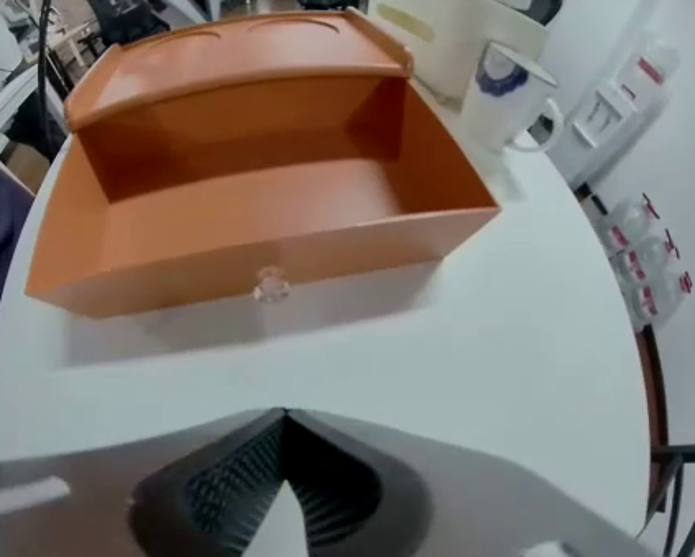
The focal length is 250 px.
Estimate how far from the lens the spot at [337, 206] is. Give it in millimetres. Leave out the unit.
Answer:
170
please estimate depth for the spot at [319, 199]
Give it in millimetres. Leave out the unit.
Answer:
170
What's the z-distance of the spot at [293, 222] from the camera? Give it in millimetres. Leave out the unit.
Answer:
160
Does the spot at [375, 337] sit beyond the 60mm mark from the camera? (yes/no)
Answer:
yes
